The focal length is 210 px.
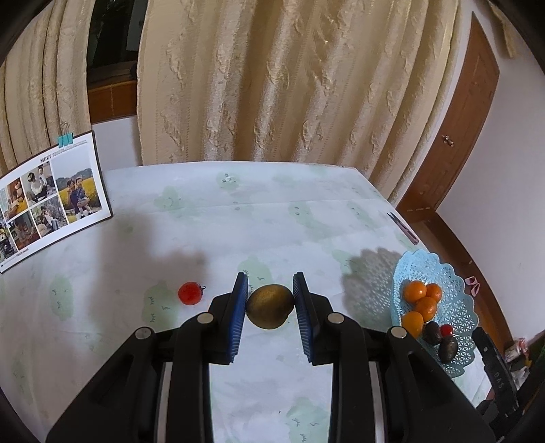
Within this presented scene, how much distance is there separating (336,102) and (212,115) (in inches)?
18.35

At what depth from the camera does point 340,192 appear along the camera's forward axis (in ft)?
1.471

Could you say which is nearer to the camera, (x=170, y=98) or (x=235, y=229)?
(x=235, y=229)

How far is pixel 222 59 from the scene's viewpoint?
354 millimetres

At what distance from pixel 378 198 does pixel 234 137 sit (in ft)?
1.580

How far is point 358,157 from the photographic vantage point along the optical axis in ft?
2.672

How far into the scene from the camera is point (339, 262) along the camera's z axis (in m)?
0.305

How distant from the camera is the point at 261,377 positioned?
0.172m

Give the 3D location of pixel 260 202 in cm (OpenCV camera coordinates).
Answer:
(-1.8, -3.9, 36.3)

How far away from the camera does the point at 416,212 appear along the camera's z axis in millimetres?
1697

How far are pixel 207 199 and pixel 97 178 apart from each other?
0.194m

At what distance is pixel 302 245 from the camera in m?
0.314

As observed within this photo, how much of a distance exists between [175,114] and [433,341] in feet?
2.455

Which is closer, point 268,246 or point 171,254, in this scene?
point 171,254

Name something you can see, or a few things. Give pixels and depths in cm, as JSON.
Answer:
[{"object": "brown-green fruit", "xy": [269, 306], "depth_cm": 10.6}]

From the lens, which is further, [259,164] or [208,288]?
[259,164]

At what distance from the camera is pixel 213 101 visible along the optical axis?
429 millimetres

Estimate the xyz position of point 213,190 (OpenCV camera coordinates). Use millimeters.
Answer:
(-102, -61, 360)
